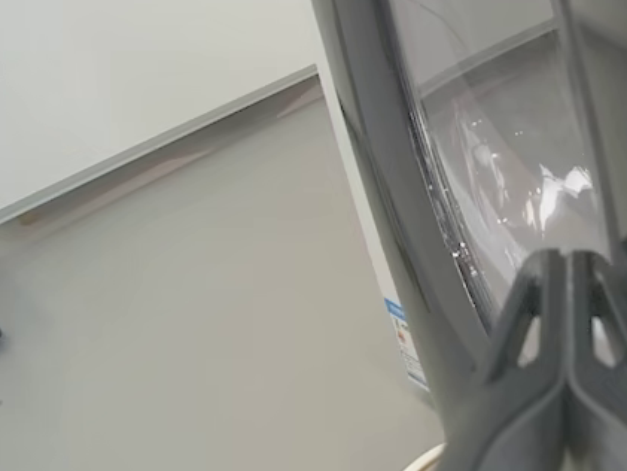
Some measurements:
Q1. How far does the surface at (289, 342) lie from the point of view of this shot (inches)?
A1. 29.5 in

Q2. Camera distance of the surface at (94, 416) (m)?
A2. 0.770 m

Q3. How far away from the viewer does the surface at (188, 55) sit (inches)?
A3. 42.6 in

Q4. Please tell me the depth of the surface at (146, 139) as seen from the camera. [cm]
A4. 110.7 cm

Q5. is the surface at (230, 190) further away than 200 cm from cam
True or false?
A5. false

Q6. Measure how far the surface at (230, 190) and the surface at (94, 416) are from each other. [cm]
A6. 41.1 cm

